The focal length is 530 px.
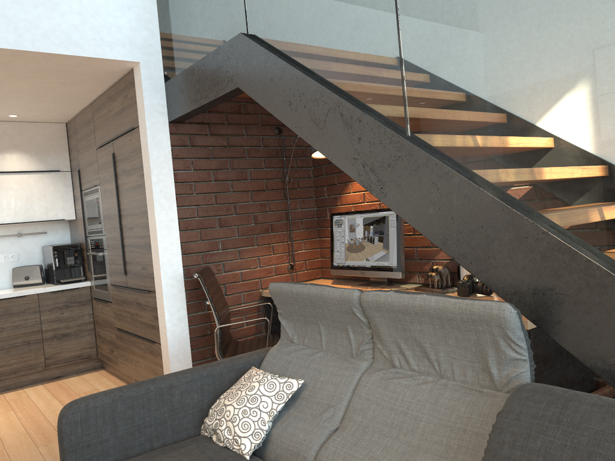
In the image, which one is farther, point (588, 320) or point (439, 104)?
point (439, 104)

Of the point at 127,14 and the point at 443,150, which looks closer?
the point at 443,150

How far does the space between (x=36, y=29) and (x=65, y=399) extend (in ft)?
9.10

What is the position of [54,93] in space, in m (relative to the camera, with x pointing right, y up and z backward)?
(-1.95, 1.06, -4.11)

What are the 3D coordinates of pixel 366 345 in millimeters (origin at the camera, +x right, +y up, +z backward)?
(228, -447, -2071)

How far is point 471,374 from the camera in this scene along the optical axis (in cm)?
168

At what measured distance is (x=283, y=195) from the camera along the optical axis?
4.19 meters

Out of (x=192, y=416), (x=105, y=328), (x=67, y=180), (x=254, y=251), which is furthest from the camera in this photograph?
(x=67, y=180)

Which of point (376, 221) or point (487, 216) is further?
point (376, 221)

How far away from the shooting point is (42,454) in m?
3.20

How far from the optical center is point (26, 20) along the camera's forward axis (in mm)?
3137

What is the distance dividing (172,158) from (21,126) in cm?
222

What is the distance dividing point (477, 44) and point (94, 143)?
3.66 metres

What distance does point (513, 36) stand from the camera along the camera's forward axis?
5.34 feet

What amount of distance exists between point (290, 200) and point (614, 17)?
9.88 ft

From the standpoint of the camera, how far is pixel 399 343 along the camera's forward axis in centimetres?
191

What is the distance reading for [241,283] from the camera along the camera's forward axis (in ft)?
12.9

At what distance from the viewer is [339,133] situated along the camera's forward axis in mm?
2240

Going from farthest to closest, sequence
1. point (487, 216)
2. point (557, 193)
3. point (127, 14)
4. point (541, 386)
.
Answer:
point (127, 14), point (487, 216), point (557, 193), point (541, 386)

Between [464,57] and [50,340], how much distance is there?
175 inches

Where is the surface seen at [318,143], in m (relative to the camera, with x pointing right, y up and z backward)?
(0.05, 0.39, -2.36)

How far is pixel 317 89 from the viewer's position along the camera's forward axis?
7.65ft

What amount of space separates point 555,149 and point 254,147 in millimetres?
2775
